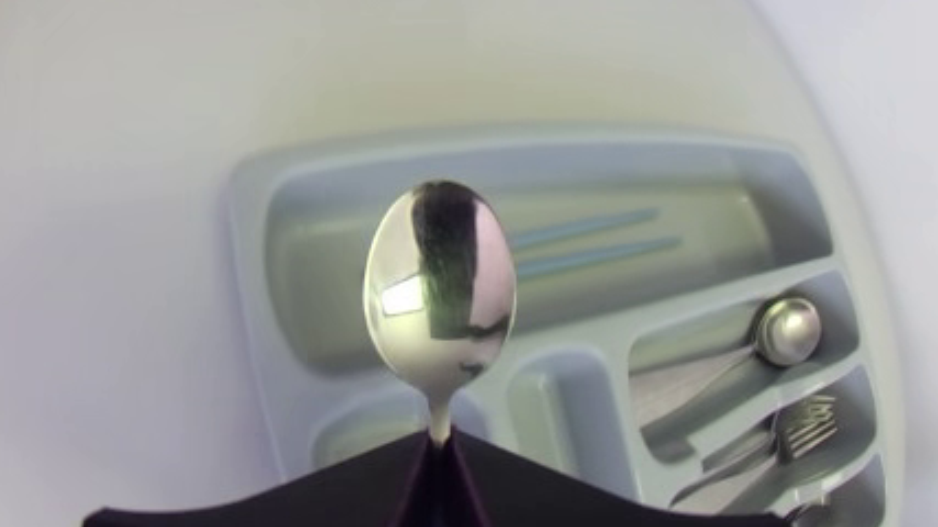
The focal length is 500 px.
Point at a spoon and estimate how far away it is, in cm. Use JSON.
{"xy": [438, 277], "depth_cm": 10.0}
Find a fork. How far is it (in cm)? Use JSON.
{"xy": [805, 422], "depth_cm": 26.5}
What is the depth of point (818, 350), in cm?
27.1
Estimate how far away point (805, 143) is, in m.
0.41
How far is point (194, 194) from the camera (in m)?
0.18
